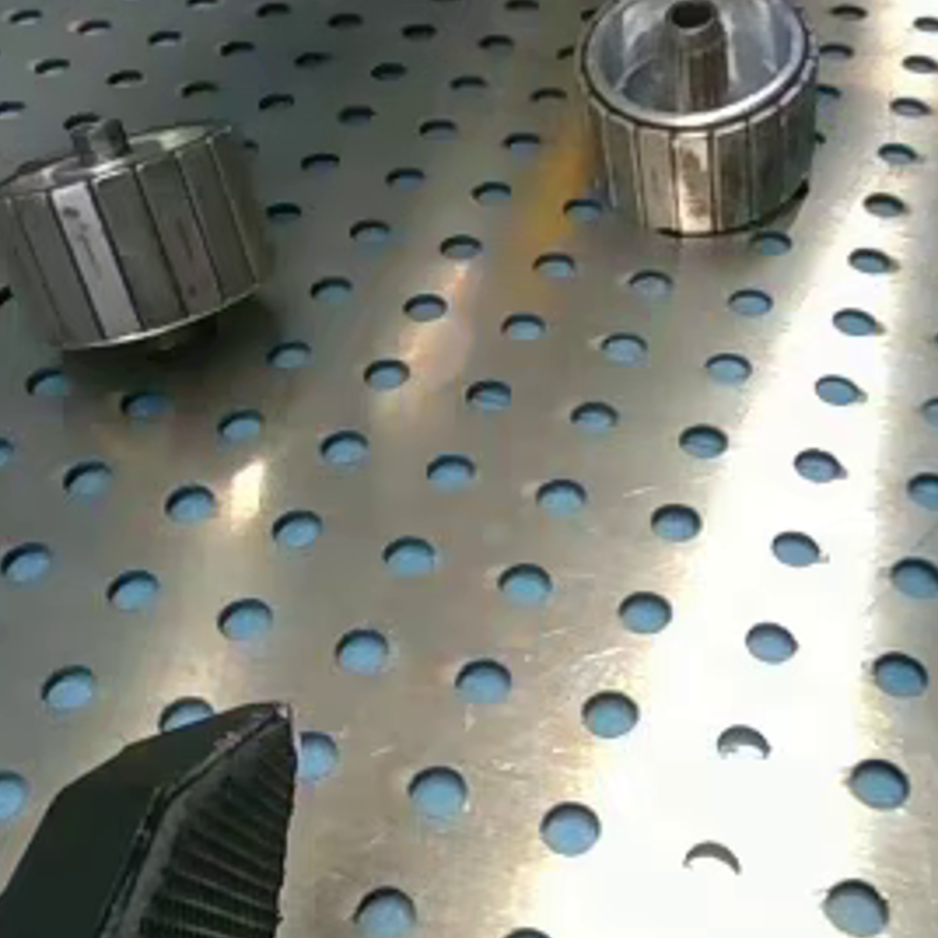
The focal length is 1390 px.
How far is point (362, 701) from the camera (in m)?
0.16
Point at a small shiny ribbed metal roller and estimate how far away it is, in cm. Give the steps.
Position in the image: (131, 239)
Edge pixels: (16, 284), (246, 182)
Size in the image = sqrt((246 - 16)**2 + (284 - 182)**2) = 252 px
True size ~ 3.5 cm
Depth = focal length * true size / size in the image = 1390 * 3.5 / 252 = 19.3 cm
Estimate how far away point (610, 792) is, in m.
0.15
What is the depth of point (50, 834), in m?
0.08
